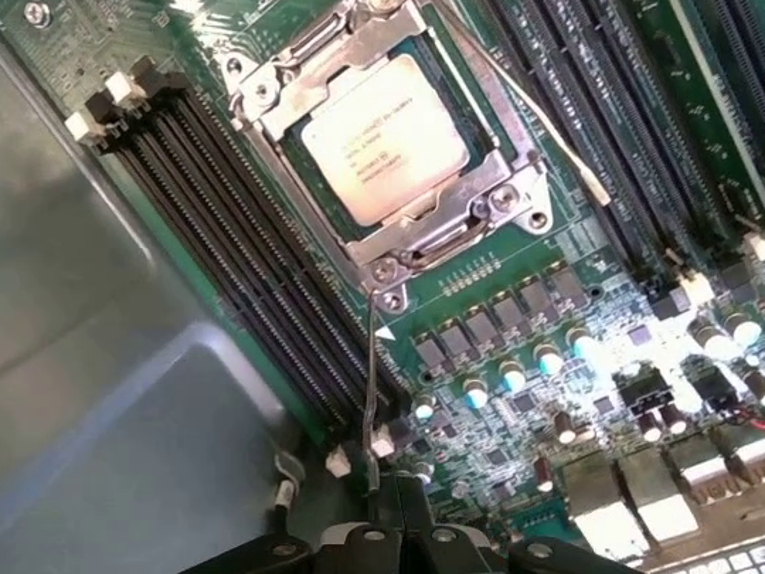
Edge to edge, the cpu spans 0.043 m.
By my estimate, the metal-framed socket is 0.182 m from the camera.
The distance from the camera to the cpu is 0.173 m.
